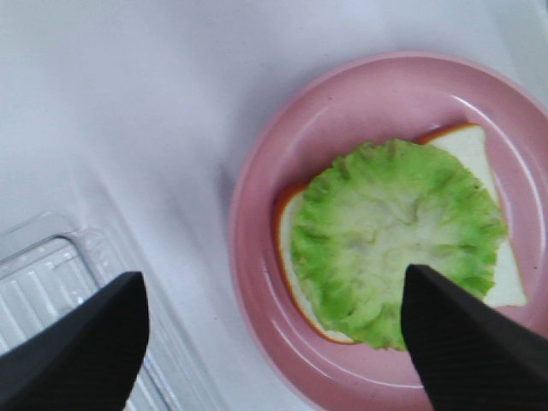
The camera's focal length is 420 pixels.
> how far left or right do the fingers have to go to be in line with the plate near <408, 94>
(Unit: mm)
Probably 81mm to the right.
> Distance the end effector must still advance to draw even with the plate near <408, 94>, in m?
0.147m.
